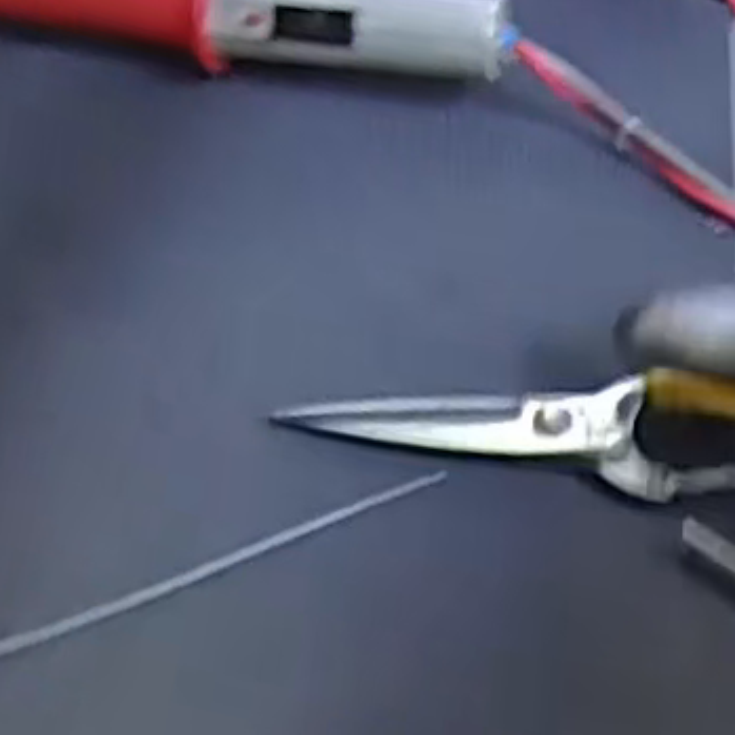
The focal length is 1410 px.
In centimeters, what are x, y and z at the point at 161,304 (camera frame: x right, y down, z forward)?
(-6.7, -2.1, 46.4)

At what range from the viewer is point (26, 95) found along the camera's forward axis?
53.6 cm

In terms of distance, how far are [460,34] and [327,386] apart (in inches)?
5.55

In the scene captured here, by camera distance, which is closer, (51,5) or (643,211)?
(643,211)

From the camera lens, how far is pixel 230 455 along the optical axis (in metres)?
0.423

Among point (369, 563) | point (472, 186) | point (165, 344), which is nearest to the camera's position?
point (369, 563)

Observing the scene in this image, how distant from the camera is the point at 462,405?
42.2cm

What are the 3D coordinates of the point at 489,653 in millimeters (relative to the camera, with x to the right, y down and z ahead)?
(33, 76, 384)

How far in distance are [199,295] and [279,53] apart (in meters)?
0.100

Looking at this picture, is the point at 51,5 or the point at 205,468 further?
the point at 51,5

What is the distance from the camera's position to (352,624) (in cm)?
38.9

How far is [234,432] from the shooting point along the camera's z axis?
1.407 feet

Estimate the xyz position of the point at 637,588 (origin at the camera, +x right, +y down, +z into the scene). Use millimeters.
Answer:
(75, 61, 390)

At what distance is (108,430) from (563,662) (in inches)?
5.95

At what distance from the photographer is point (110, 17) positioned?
53.7cm

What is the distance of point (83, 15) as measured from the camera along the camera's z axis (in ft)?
1.773

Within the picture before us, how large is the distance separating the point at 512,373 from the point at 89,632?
144 mm

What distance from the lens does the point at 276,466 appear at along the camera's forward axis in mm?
417

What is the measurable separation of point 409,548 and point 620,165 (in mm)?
169

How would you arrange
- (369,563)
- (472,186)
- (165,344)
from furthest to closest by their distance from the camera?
(472,186) > (165,344) > (369,563)

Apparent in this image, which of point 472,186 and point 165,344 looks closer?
point 165,344

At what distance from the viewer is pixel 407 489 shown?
407 millimetres

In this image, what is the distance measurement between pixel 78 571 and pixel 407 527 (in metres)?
0.091
